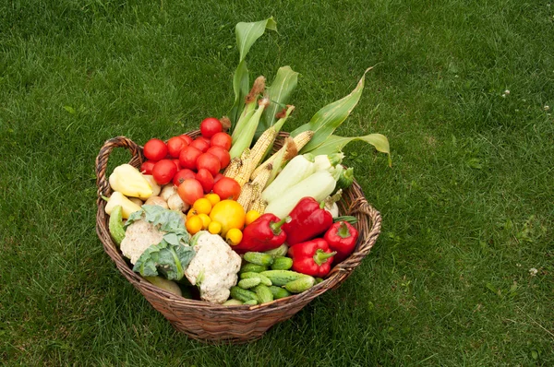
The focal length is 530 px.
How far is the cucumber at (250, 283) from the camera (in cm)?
229.5
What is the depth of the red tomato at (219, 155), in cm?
275.4
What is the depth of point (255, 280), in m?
2.32
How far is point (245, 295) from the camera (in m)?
2.30
